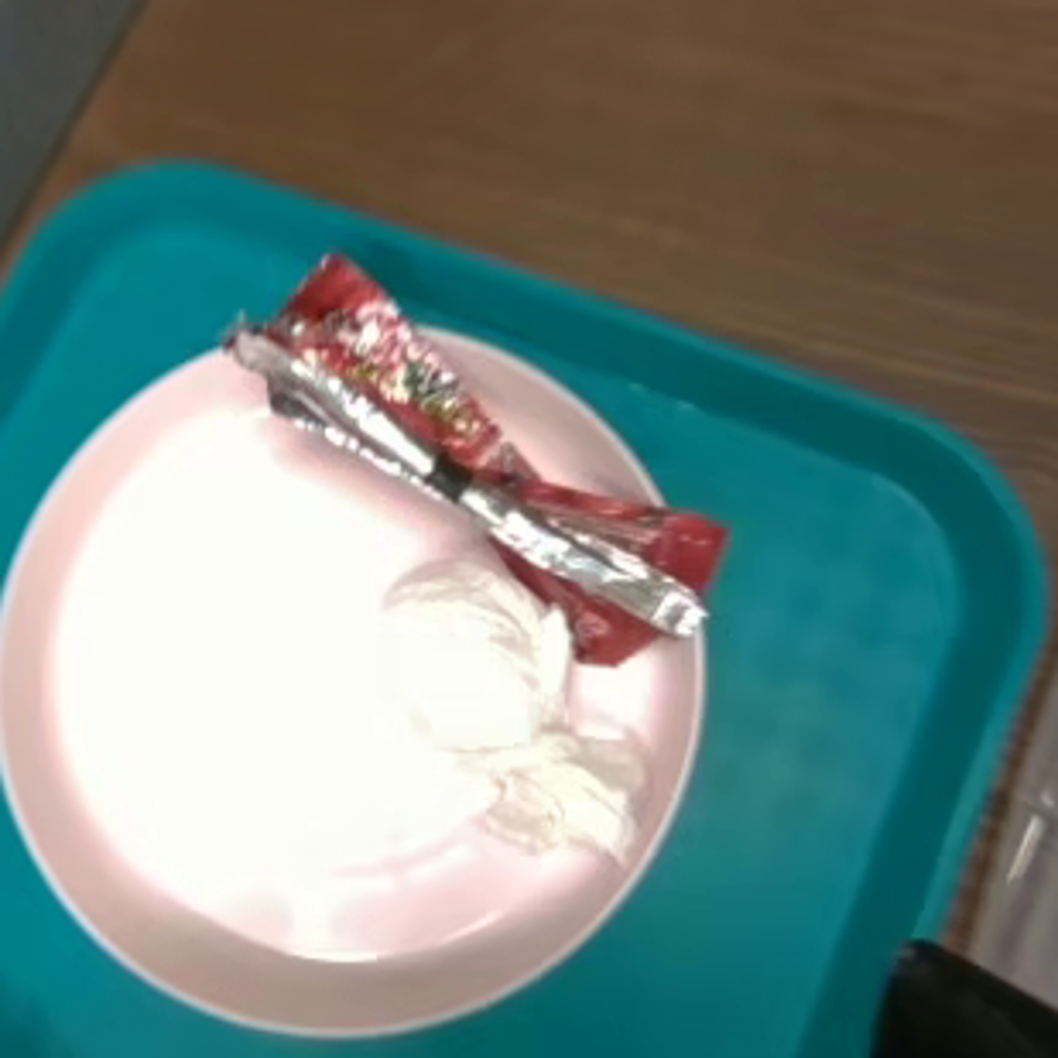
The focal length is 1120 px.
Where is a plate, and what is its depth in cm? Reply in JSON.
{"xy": [265, 850], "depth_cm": 29.6}
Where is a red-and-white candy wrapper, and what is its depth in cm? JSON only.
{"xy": [344, 326], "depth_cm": 28.8}
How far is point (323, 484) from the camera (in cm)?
31.7
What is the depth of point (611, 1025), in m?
0.279
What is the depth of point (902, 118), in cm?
32.7
